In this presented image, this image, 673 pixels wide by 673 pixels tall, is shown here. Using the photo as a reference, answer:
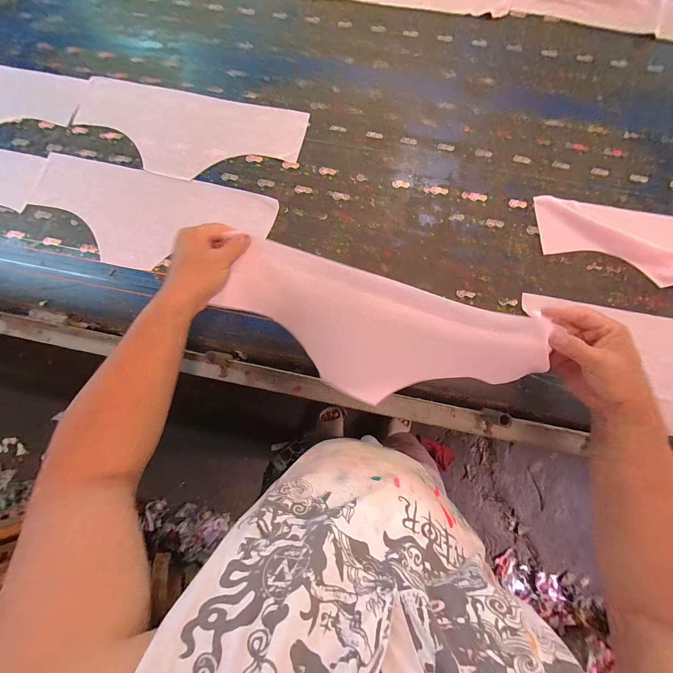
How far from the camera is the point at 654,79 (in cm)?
60.9

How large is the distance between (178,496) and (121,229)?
1.226 metres

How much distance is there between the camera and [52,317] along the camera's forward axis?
0.543 m

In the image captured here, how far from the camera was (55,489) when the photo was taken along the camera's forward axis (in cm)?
27.9

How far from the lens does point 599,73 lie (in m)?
0.619

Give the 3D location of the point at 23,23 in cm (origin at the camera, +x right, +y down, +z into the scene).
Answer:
(-70.5, -70.5, 65.4)

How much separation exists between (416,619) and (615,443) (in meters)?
0.316

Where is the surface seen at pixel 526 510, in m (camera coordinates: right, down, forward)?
(0.842, 0.770, 1.284)

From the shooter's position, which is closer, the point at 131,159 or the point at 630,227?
the point at 630,227

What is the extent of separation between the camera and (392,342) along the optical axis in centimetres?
42.9

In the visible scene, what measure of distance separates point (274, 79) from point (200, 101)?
0.165 m

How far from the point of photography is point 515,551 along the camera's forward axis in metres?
1.238

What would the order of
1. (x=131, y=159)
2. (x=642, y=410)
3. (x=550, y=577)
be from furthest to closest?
1. (x=550, y=577)
2. (x=131, y=159)
3. (x=642, y=410)

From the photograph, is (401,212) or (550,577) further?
(550,577)

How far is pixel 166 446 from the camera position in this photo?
4.564ft

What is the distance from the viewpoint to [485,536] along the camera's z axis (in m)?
1.272

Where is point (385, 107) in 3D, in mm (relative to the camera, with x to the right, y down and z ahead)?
(101, -478, 605)

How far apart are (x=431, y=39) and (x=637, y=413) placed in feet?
2.649

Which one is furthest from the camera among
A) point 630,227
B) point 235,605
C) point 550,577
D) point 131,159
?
point 550,577

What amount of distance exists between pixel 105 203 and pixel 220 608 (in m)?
0.687

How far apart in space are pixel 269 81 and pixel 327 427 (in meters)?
1.200

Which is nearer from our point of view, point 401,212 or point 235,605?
point 235,605

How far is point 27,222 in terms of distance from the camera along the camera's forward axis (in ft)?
1.849
